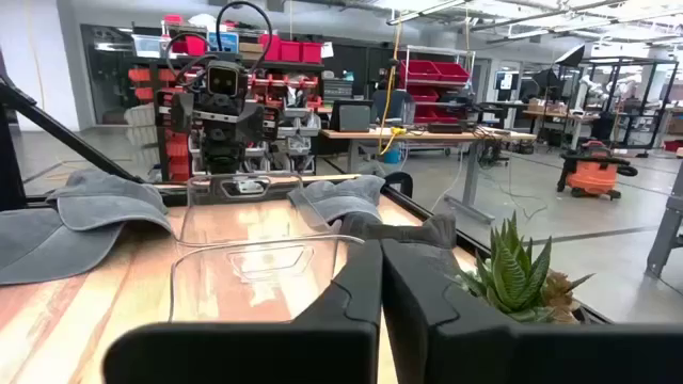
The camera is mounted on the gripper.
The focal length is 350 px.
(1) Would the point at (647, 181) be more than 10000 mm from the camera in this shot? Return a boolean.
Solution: False
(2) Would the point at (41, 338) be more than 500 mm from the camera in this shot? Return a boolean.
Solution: False
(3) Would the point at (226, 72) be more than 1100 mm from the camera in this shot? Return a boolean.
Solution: False
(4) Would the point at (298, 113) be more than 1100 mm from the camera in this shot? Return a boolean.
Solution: True
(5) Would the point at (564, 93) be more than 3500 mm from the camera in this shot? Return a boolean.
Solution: True
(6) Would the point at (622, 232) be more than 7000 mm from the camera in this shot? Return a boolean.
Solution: False
